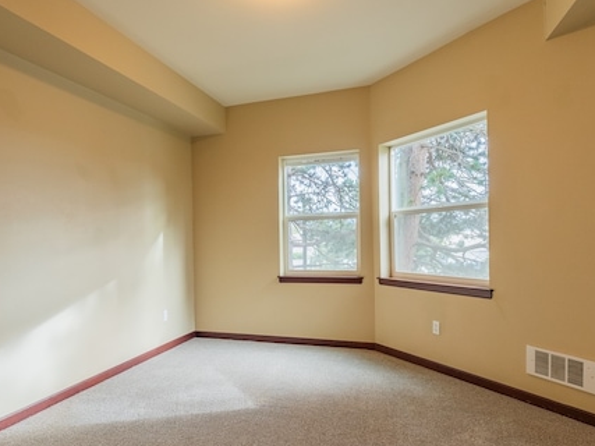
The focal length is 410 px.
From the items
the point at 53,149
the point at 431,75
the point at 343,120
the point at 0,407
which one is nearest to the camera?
the point at 0,407

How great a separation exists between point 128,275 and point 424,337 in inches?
103

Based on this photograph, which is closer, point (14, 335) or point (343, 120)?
point (14, 335)

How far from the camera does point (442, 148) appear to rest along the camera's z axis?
11.7ft

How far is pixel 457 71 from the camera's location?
329cm

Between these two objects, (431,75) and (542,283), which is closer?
(542,283)

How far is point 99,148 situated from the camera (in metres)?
3.17

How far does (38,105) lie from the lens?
260 centimetres

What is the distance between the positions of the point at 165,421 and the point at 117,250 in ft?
5.13

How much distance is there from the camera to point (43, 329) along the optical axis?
8.45 feet

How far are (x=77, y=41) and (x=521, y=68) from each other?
2832mm

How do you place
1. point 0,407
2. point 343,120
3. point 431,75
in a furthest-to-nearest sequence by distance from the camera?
point 343,120
point 431,75
point 0,407

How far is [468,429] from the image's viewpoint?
2.40 meters

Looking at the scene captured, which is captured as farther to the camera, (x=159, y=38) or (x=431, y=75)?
(x=431, y=75)

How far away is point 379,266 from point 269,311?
1.25 m

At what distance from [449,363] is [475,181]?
56.5 inches

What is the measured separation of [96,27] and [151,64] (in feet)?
1.99

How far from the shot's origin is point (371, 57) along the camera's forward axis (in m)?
3.51

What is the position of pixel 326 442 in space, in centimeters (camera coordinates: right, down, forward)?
(15, 119, 220)

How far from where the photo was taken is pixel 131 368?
339 centimetres

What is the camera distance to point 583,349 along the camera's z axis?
2582 millimetres

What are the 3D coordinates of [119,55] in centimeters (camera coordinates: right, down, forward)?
(-125, -117, 277)

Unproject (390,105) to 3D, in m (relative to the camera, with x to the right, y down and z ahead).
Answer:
(0.83, -1.06, 3.88)
